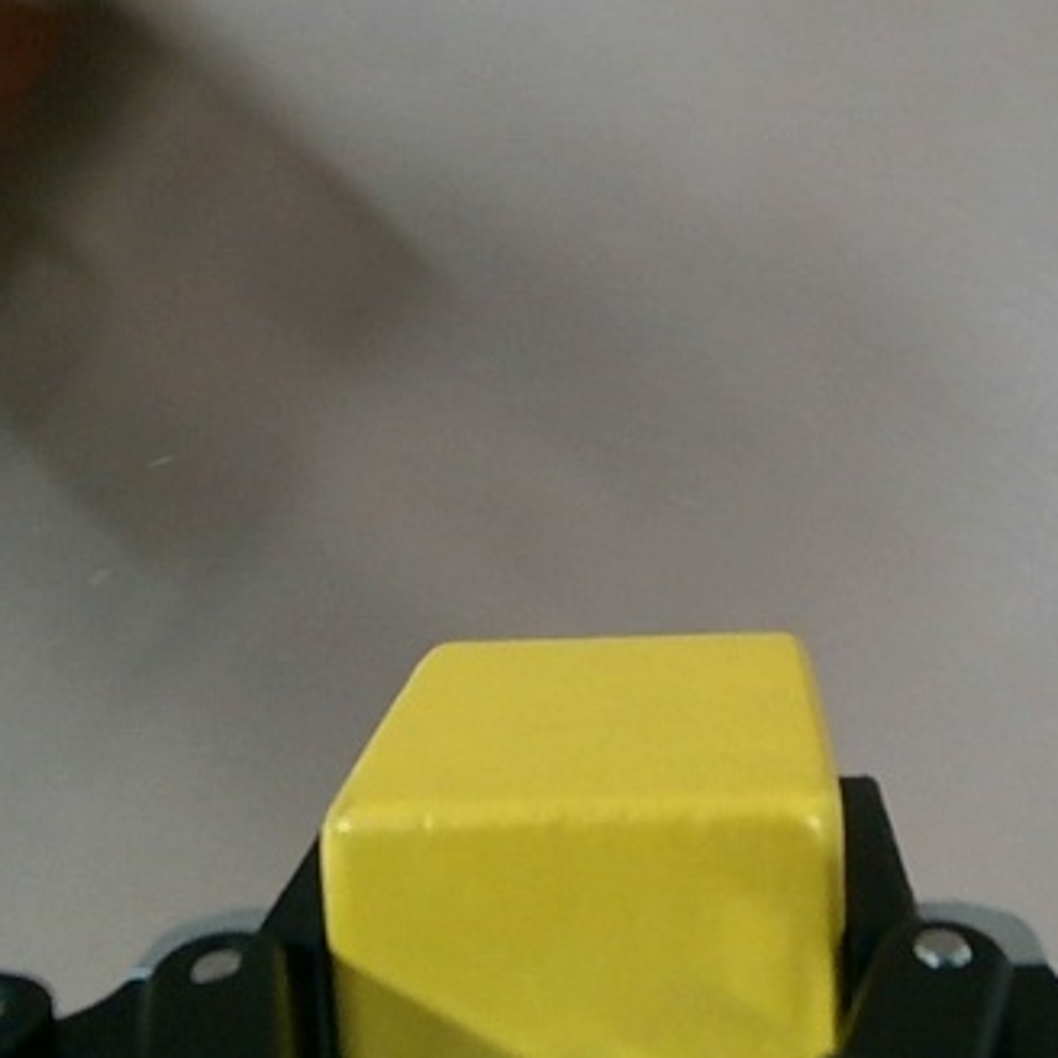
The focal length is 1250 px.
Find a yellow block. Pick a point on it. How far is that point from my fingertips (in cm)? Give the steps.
Where the fingertips would meet: at (612, 837), depth ≈ 16.4 cm
Yellow block: at (582, 846), depth ≈ 11.7 cm
Ahead = object depth - fingertip depth = 11.7 - 16.4 = -4.7 cm
Right of the fingertips ≈ 0.0 cm
Down from the fingertips ≈ -1.6 cm
Total distance = √(ahead² + right² + down²) = √((-4.7)² + 0.0² + (-1.6)²) = 5.0 cm
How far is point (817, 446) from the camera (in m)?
0.443
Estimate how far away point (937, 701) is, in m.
0.438
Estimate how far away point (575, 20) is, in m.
0.455
